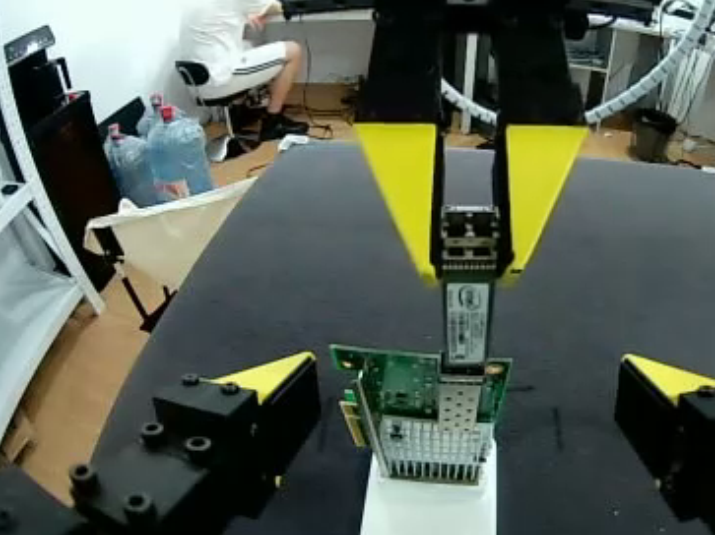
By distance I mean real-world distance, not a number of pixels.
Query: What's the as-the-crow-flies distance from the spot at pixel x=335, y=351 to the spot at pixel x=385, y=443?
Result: About 2.8 inches.
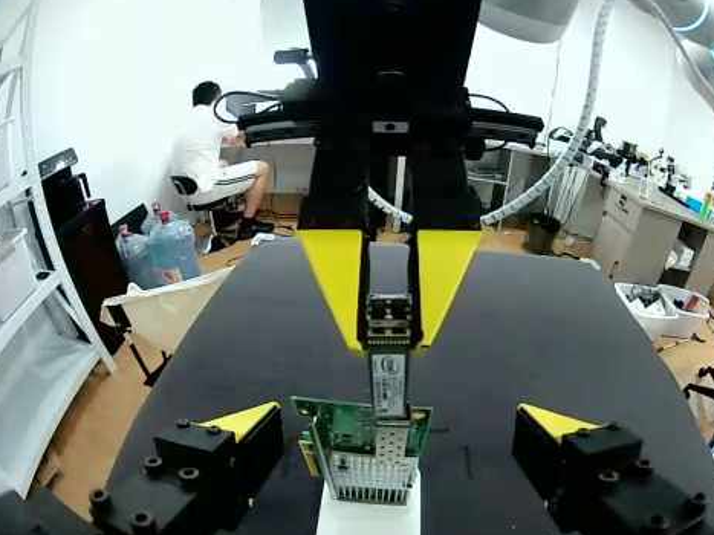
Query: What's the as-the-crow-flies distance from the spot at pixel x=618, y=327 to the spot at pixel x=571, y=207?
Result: About 81.8 inches.
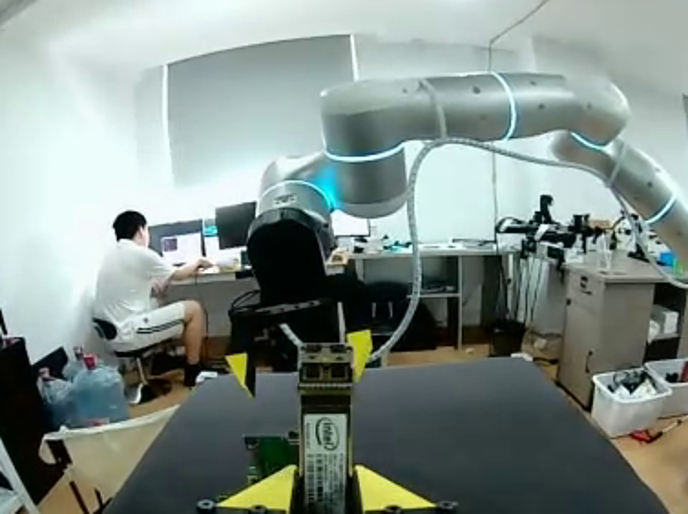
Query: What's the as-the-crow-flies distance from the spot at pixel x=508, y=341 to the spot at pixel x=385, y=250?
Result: About 40.2 inches.
